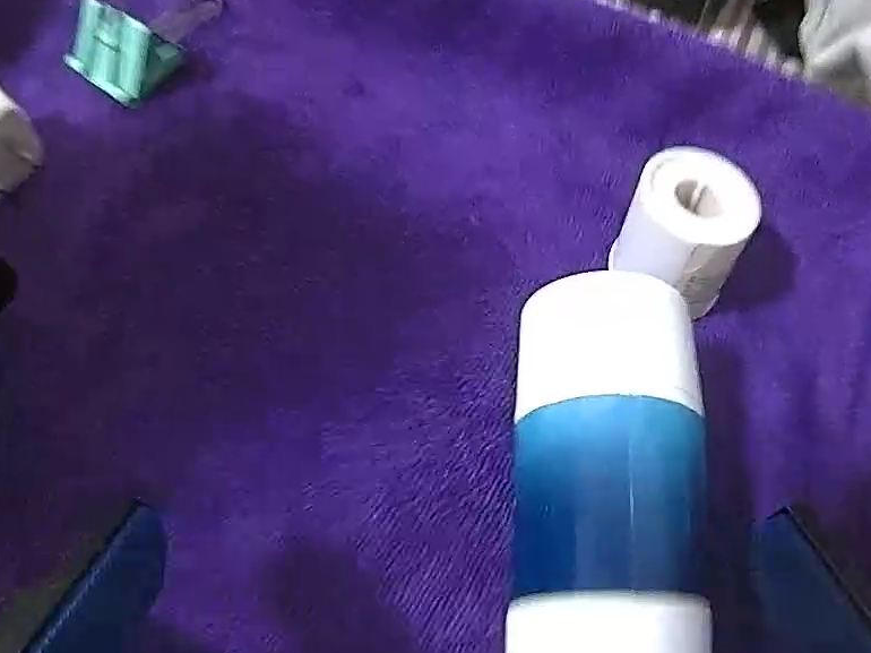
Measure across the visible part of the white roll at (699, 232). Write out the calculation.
Actual span ≈ 2.6 cm
Opposite edges: (633, 195), (738, 254)
Span in the image = √((738 - 633)² + (254 - 195)²) = 120 px
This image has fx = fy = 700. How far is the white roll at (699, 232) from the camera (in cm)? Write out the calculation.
Distance = focal length × actual span / span in the image = 700 × 2.6 / 120 = 15.2 cm
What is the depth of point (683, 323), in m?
0.128
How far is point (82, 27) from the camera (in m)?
0.201
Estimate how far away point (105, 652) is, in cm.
8.0
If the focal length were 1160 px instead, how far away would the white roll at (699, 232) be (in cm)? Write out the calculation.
Distance = focal length × actual span / span in the image = 1160 × 2.6 / 120 = 25.1 cm
